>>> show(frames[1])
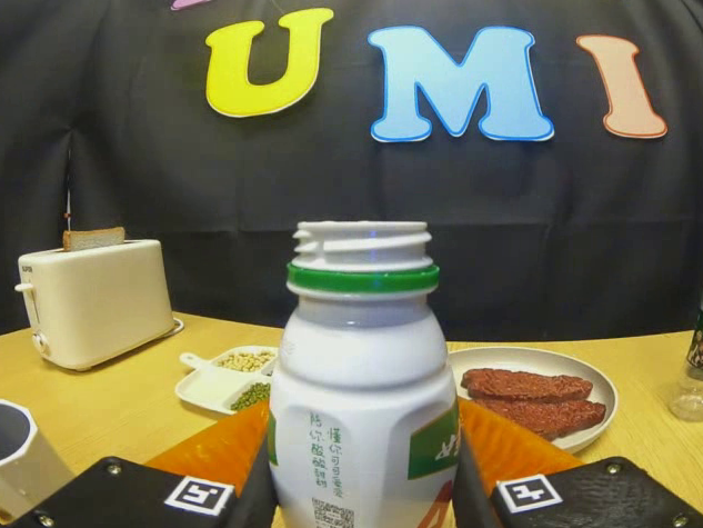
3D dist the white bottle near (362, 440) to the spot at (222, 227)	69.2 centimetres
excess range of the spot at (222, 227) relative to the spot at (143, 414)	40.8 centimetres
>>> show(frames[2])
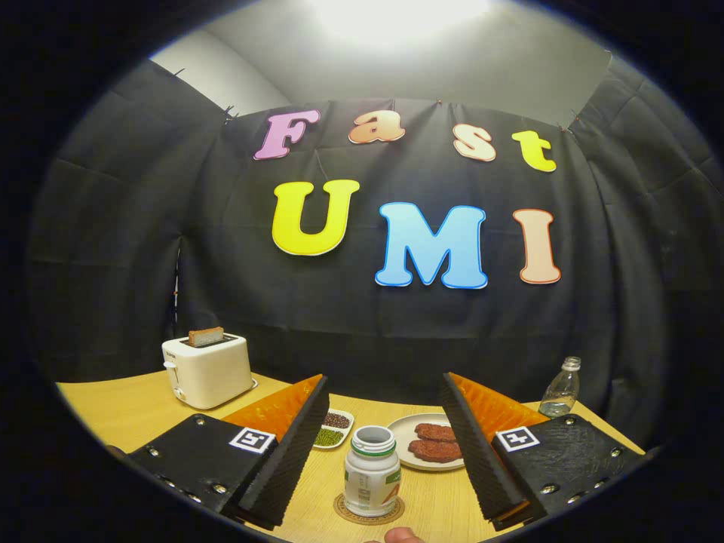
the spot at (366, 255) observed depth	74.0 centimetres
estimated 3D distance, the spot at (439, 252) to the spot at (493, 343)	35.8 centimetres
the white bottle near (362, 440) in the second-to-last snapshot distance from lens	7.9 centimetres
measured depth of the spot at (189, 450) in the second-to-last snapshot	9.0 centimetres
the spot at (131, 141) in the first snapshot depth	74.5 centimetres
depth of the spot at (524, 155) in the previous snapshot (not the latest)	54.8 centimetres
